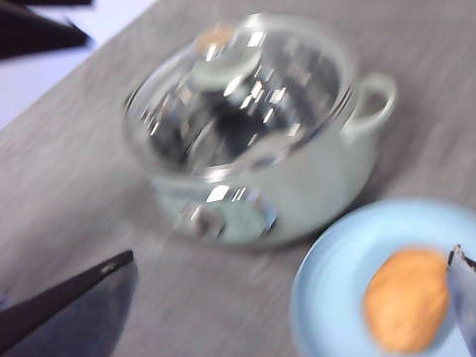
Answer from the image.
Would a person carrying the steamer over to the potato have to move it toward the right or the left side of the photo?
right

gripper goes 60 cm forward, fingertips past the steamer? Reply YES or NO.
YES

Is the plate at (335, 337) left of the claw? Reply YES or NO.
NO

With respect to the picture, does the plate at (335, 337) head down or up to reach the steamer?
up

Which is true of the potato compared with the steamer: it is farther from the camera, or it is closer to the camera?
closer

